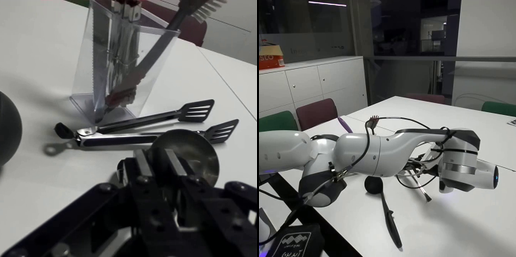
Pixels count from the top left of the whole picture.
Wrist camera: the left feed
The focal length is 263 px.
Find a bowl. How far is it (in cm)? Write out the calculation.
Location: (200, 153)
Edge pixels: (161, 135), (219, 168)
Apparent size = √((219 − 161)² + (168 − 135)²) = 67 px
Physical size ≈ 7.9 cm
Depth = focal length × physical size ÷ apparent size = 263 × 7.9 ÷ 67 = 31.0 cm
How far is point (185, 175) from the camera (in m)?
0.13
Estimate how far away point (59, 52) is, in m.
0.61
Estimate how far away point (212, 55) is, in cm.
101.9
